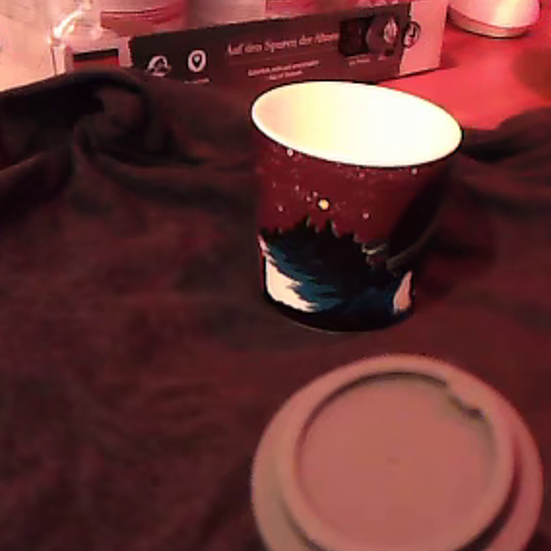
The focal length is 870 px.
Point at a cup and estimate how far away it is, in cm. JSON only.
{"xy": [367, 216], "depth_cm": 32.3}
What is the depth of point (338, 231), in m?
0.328
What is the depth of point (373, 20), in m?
0.591
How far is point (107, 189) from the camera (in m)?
0.413
